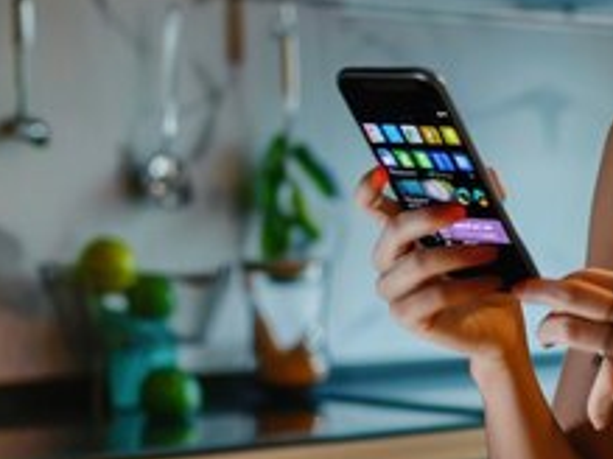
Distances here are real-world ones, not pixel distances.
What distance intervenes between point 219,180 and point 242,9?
0.29 metres

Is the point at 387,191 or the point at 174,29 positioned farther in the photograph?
the point at 174,29

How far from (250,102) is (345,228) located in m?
0.30

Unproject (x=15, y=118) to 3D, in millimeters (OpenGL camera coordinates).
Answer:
(-438, 168, -2990)

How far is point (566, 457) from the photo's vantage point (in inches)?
60.2

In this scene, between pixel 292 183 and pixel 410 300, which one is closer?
pixel 410 300

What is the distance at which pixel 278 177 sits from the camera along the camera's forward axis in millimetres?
3218

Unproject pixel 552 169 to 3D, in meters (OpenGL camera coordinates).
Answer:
(0.47, 0.12, -3.70)

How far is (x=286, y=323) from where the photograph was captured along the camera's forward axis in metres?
3.12

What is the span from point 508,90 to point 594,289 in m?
2.42

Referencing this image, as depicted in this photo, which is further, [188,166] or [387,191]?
[188,166]

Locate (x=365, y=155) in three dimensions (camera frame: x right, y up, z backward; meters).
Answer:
(0.10, 0.13, -3.43)

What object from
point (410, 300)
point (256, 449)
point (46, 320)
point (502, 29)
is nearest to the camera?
point (410, 300)

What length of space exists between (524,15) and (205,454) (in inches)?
53.7

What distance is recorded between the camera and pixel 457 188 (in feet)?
4.32

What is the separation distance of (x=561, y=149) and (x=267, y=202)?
0.75 meters

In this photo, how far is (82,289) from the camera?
3.01 metres

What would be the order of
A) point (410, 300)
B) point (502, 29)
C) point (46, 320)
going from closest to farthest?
point (410, 300) < point (46, 320) < point (502, 29)

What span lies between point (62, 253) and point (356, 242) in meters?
0.59

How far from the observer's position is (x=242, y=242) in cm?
328

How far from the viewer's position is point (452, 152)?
4.20 feet

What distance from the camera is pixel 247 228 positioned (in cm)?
329

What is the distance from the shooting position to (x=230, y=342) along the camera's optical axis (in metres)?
3.26
